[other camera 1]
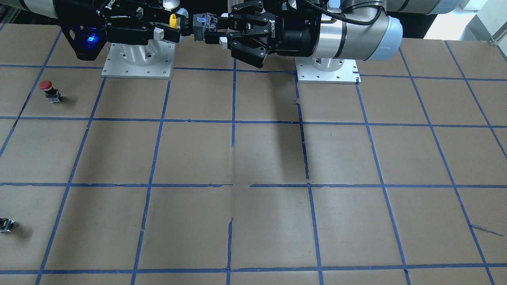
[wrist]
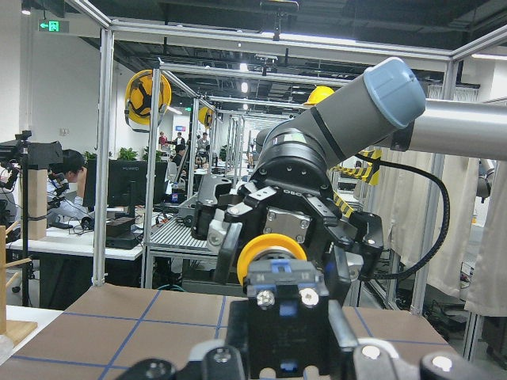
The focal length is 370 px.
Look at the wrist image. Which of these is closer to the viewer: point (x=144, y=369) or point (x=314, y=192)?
point (x=144, y=369)
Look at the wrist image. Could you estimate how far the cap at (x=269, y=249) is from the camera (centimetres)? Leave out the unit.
19.3
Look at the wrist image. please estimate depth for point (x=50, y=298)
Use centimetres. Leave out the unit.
209.6
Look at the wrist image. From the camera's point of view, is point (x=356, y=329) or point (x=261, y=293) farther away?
point (x=356, y=329)
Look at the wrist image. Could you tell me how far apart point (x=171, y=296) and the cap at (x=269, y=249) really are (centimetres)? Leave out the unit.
122.0
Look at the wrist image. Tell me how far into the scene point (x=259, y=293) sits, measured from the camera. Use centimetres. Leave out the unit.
13.6
